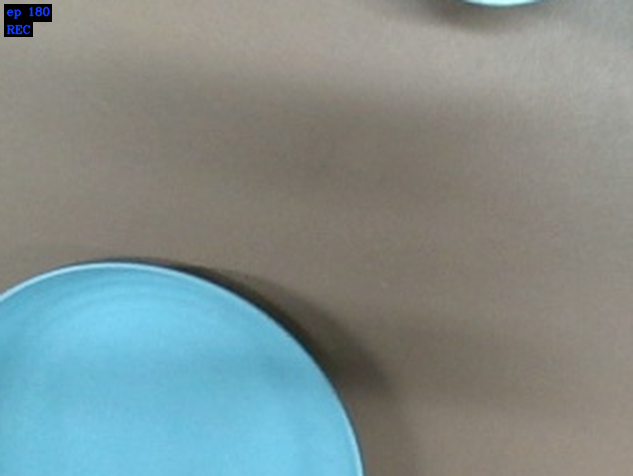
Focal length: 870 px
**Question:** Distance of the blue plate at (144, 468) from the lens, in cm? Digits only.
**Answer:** 39.4

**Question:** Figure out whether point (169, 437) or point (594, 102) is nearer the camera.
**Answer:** point (594, 102)

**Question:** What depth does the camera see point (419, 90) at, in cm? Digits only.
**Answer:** 34.7

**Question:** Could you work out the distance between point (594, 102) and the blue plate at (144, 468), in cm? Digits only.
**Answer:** 25.1

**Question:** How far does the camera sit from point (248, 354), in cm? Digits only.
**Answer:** 37.4

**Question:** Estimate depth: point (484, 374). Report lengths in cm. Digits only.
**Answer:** 36.0

